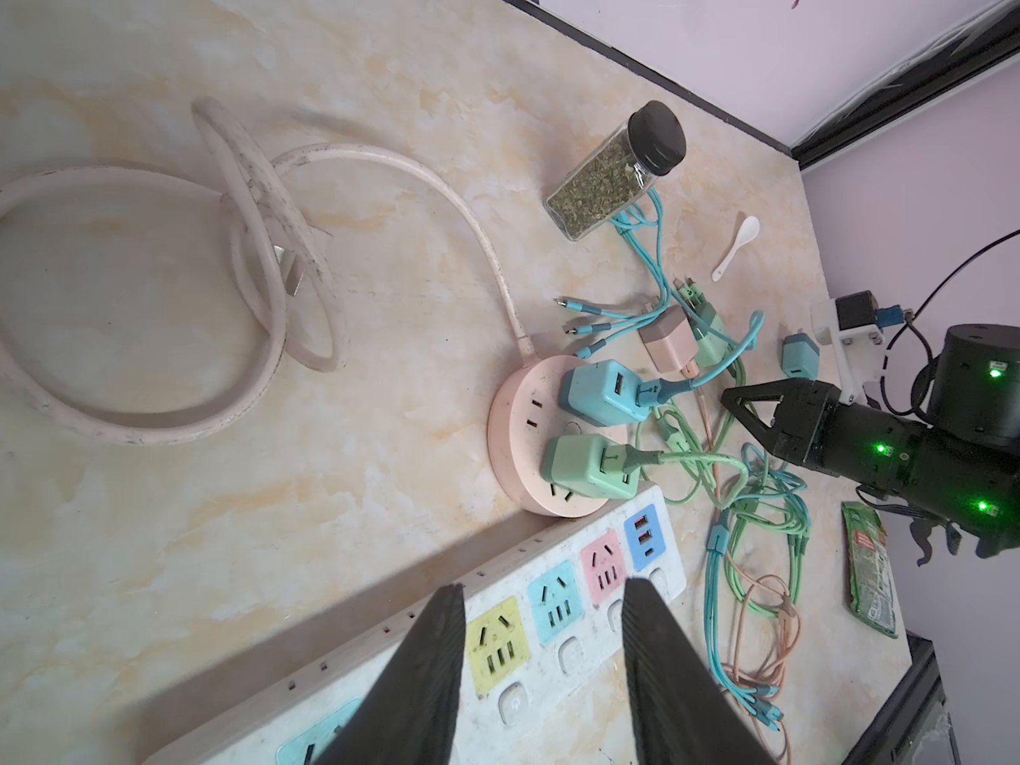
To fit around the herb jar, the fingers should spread 4.3 cm.
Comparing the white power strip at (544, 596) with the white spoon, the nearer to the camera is the white power strip.
